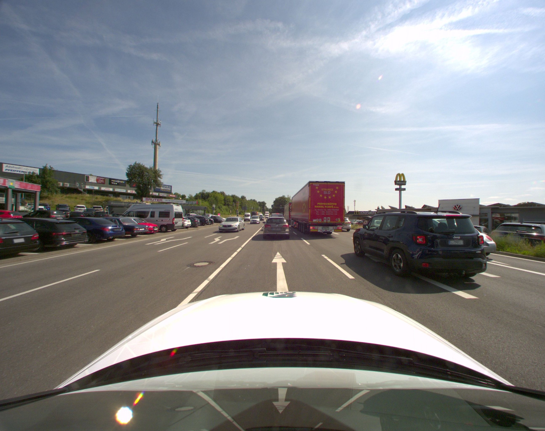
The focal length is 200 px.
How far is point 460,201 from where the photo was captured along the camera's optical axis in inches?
1155

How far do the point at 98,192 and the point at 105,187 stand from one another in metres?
2.65

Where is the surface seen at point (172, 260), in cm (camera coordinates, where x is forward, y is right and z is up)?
(698, -356, -157)

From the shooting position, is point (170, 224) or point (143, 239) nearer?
point (143, 239)

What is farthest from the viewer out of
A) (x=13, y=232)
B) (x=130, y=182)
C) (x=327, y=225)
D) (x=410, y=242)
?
(x=130, y=182)

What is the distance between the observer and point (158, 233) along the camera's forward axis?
16.9 m

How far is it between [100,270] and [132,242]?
290 inches

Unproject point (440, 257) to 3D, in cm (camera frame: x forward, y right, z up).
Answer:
(445, 358, -92)

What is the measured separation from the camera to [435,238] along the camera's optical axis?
14.7 feet

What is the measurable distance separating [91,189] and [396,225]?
86798mm

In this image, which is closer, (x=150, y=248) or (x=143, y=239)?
(x=150, y=248)

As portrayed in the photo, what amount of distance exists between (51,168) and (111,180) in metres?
18.6

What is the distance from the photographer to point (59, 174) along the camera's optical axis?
60801mm

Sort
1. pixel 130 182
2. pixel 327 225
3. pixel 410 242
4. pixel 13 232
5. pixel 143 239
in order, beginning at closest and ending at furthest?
1. pixel 410 242
2. pixel 13 232
3. pixel 143 239
4. pixel 327 225
5. pixel 130 182

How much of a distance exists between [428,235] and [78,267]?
9.78m

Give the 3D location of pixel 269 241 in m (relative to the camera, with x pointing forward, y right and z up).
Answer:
(12.03, -0.39, -1.56)

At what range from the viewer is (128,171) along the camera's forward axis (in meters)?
59.7

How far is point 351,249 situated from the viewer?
9159 millimetres

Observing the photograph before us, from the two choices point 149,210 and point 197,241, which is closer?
point 197,241

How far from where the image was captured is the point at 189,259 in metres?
7.13

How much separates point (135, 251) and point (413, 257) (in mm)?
10287

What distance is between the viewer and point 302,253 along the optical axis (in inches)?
321

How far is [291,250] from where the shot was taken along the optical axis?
28.7 ft
